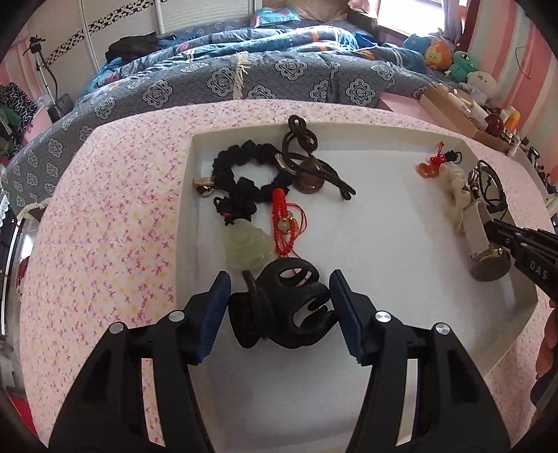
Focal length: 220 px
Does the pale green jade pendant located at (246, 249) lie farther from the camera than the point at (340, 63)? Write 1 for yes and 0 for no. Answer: 0
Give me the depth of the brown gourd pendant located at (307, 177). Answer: 17.0 centimeters
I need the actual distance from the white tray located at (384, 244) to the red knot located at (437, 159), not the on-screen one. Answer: 14.6 centimeters
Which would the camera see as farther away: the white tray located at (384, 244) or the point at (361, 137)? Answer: the point at (361, 137)
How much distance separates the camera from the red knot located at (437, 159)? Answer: 19.5 centimeters
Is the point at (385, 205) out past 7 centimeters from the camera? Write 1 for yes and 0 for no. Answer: 1
